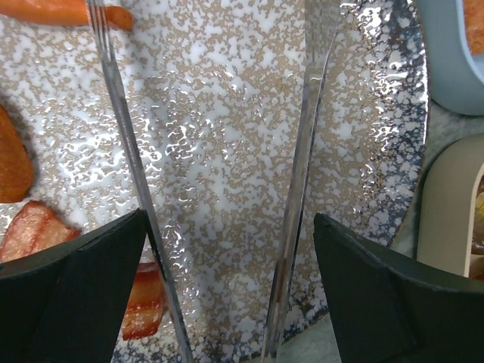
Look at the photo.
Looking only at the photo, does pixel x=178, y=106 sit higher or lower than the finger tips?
Higher.

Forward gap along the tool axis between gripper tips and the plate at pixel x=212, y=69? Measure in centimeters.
6.8cm.

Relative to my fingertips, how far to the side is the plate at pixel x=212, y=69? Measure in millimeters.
10mm left.

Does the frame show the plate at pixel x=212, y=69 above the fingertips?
Yes.

